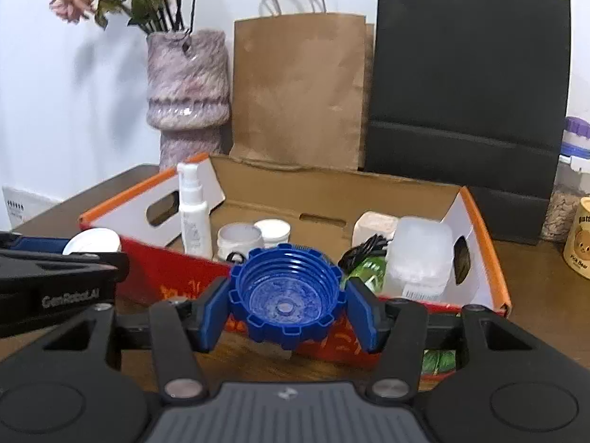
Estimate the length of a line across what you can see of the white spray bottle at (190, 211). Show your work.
Physical size ≈ 2.8 cm
Edges: (179, 213), (209, 209)
Size in the image = √((209 - 179)² + (213 - 209)²) = 30 px
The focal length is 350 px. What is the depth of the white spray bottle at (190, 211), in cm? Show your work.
Depth = focal length · physical size / size in the image = 350 · 2.8 / 30 = 32.7 cm
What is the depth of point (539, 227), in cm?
38.0
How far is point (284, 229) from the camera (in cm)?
38.5
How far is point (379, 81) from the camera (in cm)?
39.8
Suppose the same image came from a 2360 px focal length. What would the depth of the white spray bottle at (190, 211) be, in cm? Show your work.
Depth = focal length · physical size / size in the image = 2360 · 2.8 / 30 = 220.3 cm
